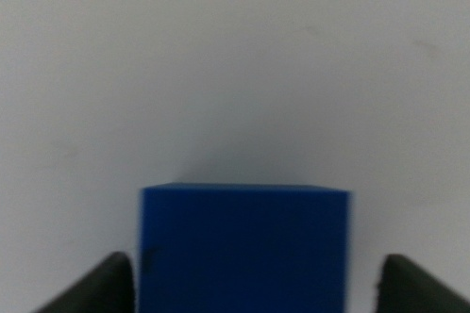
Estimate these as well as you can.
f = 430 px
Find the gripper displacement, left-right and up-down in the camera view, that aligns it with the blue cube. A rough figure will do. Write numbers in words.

Left: zero centimetres / up: two centimetres

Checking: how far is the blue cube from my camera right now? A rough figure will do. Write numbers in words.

Ten centimetres

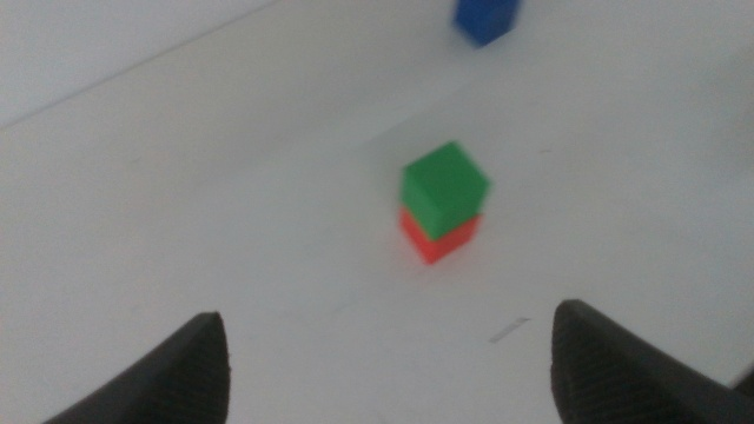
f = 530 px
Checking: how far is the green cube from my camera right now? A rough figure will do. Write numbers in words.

Forty-one centimetres

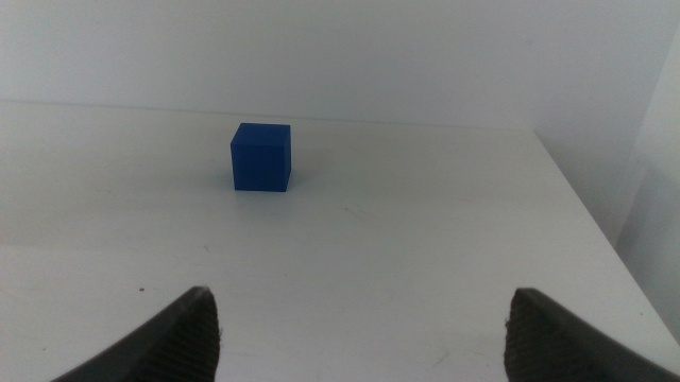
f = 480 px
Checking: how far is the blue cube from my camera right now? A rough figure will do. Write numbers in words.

Forty-five centimetres

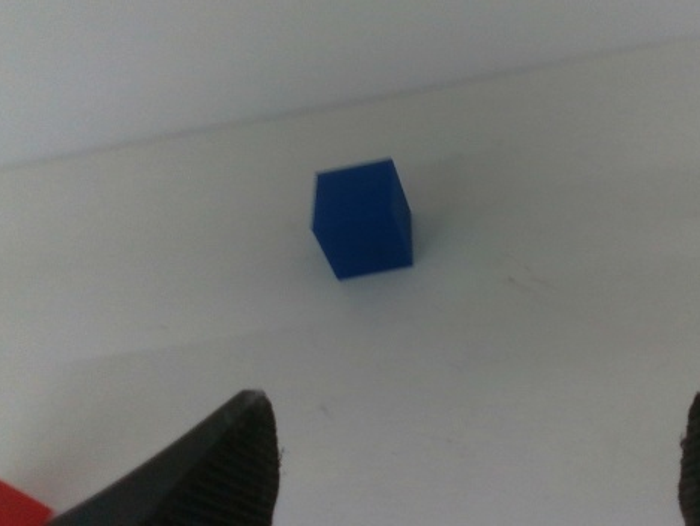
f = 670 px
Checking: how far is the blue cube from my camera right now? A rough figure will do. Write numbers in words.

Thirty-nine centimetres

